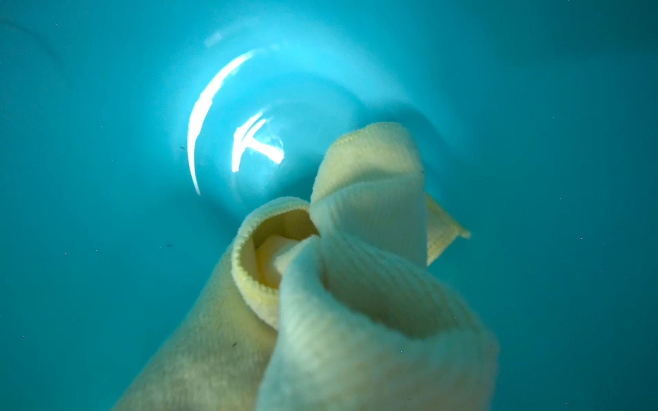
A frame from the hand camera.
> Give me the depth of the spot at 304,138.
13.2 centimeters
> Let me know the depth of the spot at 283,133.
13.1 centimeters
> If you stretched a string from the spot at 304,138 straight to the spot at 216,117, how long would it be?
4.9 centimeters
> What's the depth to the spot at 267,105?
12.5 centimeters
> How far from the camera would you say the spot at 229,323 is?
8.0 centimeters
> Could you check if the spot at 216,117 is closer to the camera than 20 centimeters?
yes
